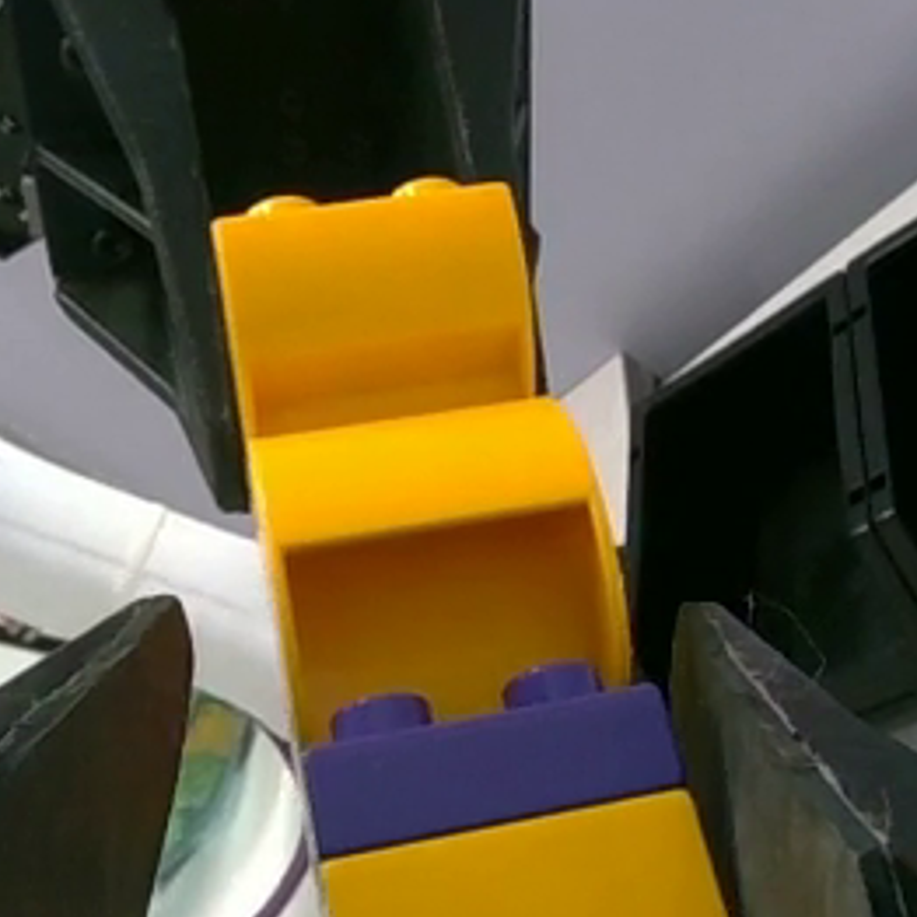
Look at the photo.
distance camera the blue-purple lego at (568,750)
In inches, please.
4.6 in
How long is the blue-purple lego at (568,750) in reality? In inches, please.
1.2 in
